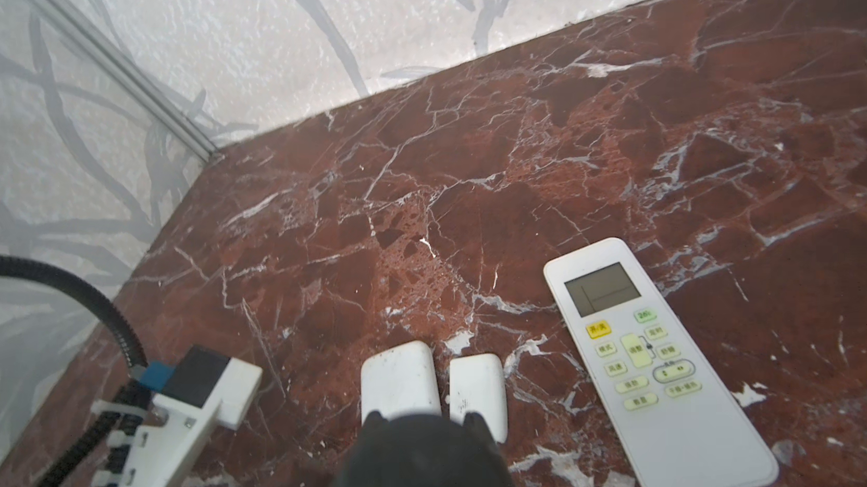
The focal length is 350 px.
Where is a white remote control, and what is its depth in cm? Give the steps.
Location: (698, 453)
Opposite edges: (600, 400), (701, 353)
Span in the image = √((701 - 600)² + (400 - 353)²) = 111 px
Actual span ≈ 5.5 cm
Depth = focal length · actual span / span in the image = 350 · 5.5 / 111 = 17.3 cm
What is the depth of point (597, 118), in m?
0.323
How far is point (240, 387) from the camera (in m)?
0.211
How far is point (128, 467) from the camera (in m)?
0.184
